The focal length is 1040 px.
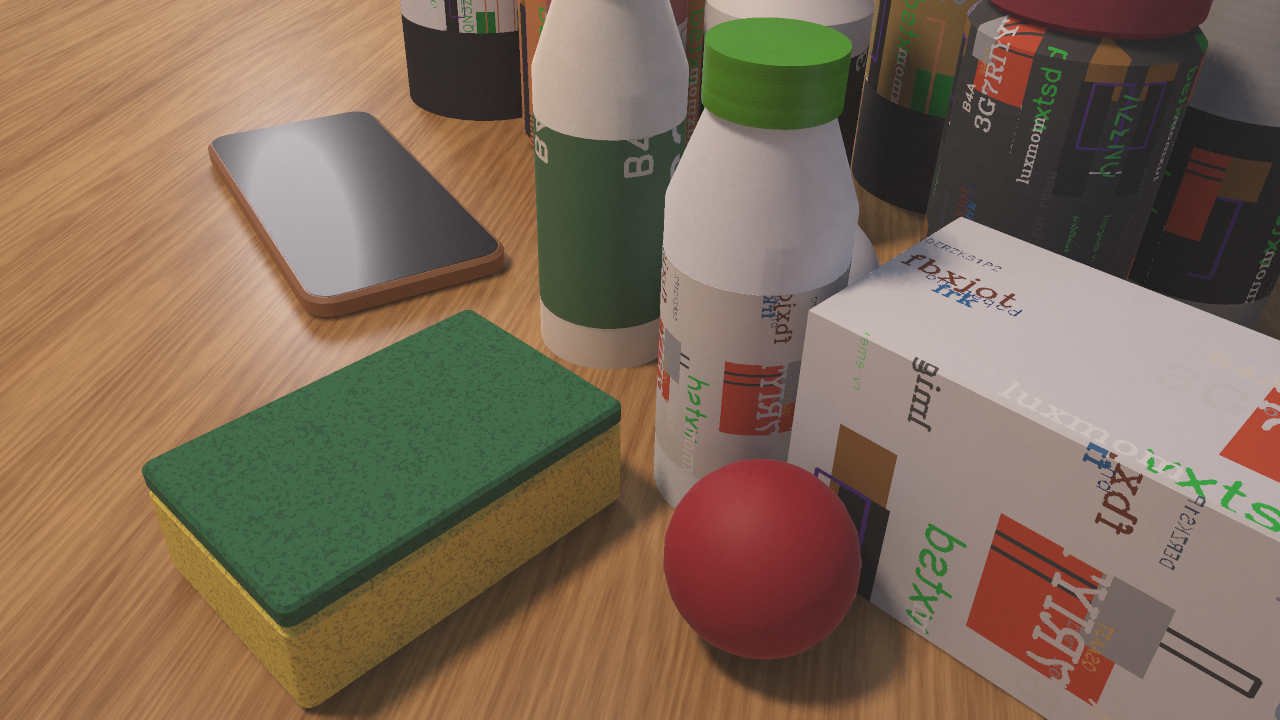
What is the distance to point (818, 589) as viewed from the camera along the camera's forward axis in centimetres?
20.7

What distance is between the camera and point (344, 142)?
42.8 cm

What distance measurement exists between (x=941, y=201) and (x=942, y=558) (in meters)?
0.120

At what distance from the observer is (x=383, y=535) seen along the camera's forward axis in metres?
0.214

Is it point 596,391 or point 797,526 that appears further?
point 596,391

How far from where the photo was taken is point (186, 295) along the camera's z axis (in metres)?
0.346

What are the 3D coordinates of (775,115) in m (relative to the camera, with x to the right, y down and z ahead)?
(0.027, -0.048, 0.205)

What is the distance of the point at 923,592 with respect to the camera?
0.753ft

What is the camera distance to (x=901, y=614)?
0.238 meters

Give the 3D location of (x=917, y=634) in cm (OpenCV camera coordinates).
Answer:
(6.4, 6.3, 23.7)

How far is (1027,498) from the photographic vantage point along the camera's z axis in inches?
7.83

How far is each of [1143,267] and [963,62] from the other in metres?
0.106

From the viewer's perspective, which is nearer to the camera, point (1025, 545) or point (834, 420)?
point (1025, 545)

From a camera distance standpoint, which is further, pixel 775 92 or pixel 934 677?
pixel 934 677

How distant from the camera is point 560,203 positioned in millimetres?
290

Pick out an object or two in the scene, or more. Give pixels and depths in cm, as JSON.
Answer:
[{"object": "ball", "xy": [762, 559], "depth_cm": 20.5}, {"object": "bottle", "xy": [750, 244], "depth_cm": 21.5}]

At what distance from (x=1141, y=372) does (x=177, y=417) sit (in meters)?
0.247

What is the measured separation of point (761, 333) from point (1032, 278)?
0.062 meters
